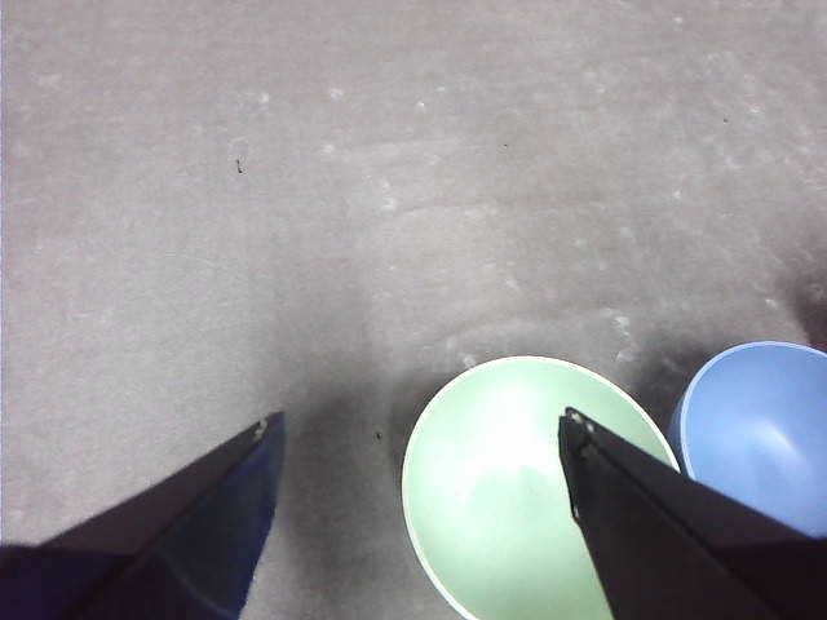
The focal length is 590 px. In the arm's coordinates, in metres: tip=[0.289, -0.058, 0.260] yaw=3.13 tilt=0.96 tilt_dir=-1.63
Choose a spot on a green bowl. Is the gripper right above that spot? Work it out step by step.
Green bowl: pixel (495, 535)
Where the gripper would land: (394, 605)
Error right in the image ≈ 0.060 m
Error up in the image ≈ 0.037 m
Image right, in the arm's axes = (cos(yaw), sin(yaw)) = (cos(3.13), sin(3.13)) = (-1.000, 0.012)
Image up, in the arm's axes = (-sin(yaw), cos(yaw)) = (-0.012, -1.000)
Move = error right × image right + error up × image up = 0.060 × (-1.000, 0.012) + 0.037 × (-0.012, -1.000) = (-0.060, -0.036) m
Goal = tip + move = (0.289, -0.058) + (-0.060, -0.036) = (0.229, -0.094) m
Distance to move = √((-0.060)² + (-0.036)²) = 0.070 m
Lined up (within 0.02 m)? 0.070 ≥ 0.02, so no
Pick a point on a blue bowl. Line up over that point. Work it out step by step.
Blue bowl: pixel (747, 432)
Where the gripper would land: (394, 605)
Error right in the image ≈ 0.237 m
Error up in the image ≈ 0.106 m
Image right, in the arm's axes = (cos(yaw), sin(yaw)) = (cos(3.13), sin(3.13)) = (-1.000, 0.012)
Image up, in the arm's axes = (-sin(yaw), cos(yaw)) = (-0.012, -1.000)
Move = error right × image right + error up × image up = 0.237 × (-1.000, 0.012) + 0.106 × (-0.012, -1.000) = (-0.238, -0.103) m
Goal = tip + move = (0.289, -0.058) + (-0.238, -0.103) = (0.051, -0.161) m
Distance to move = √((-0.238)² + (-0.103)²) = 0.259 m
Lined up before moving (within 0.02 m)? 0.259 ≥ 0.02, so no
